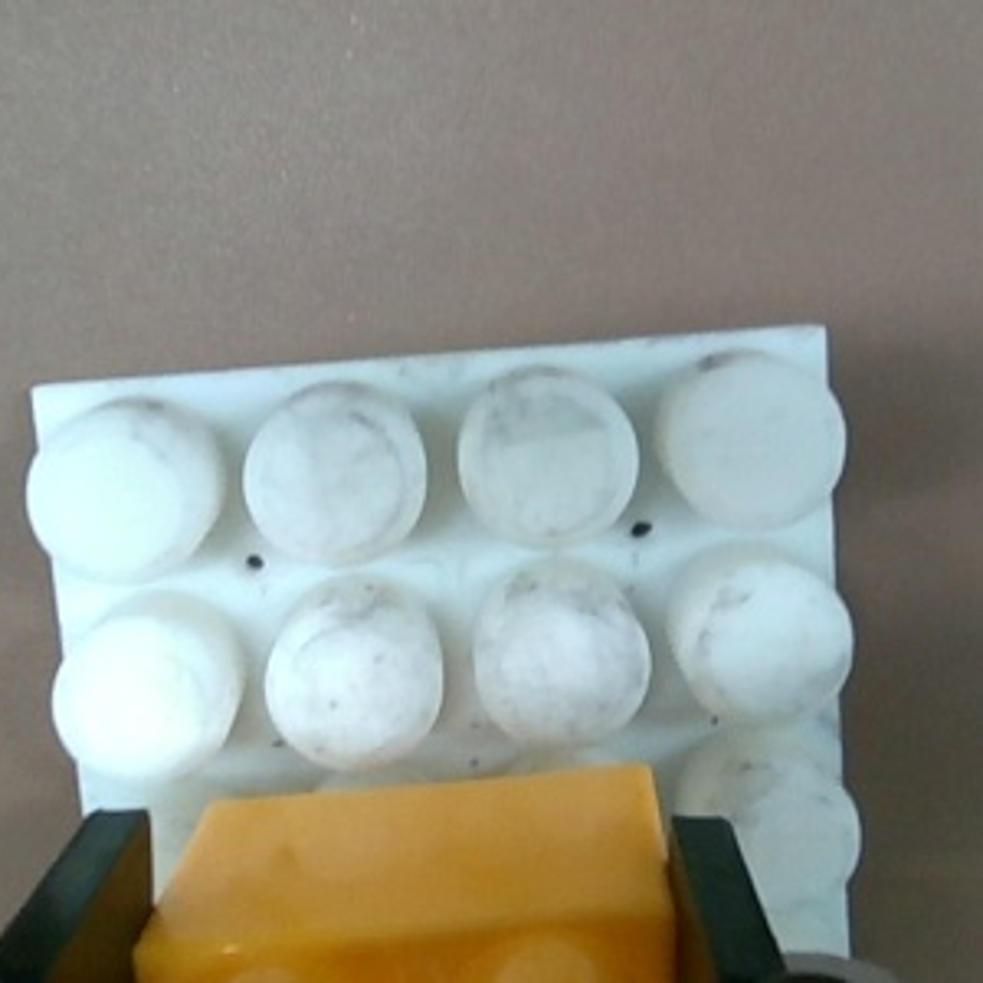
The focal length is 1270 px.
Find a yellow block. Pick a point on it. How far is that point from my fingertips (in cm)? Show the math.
Where the fingertips would meet: at (408, 874), depth ~ 16.4 cm
Yellow block: at (388, 978), depth ~ 13.9 cm
Forward = object depth - fingertip depth = 13.9 - 16.4 = -2.5 cm
Right of the fingertips ~ -0.1 cm
Down from the fingertips ~ 0.2 cm
Straight-line distance = sqrt(forward**2 + right**2 + down**2) = sqrt((-2.5)**2 + (-0.1)**2 + 0.2**2) = 2.5 cm
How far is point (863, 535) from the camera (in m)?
0.216
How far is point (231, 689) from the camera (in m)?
0.195
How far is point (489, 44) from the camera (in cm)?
20.2
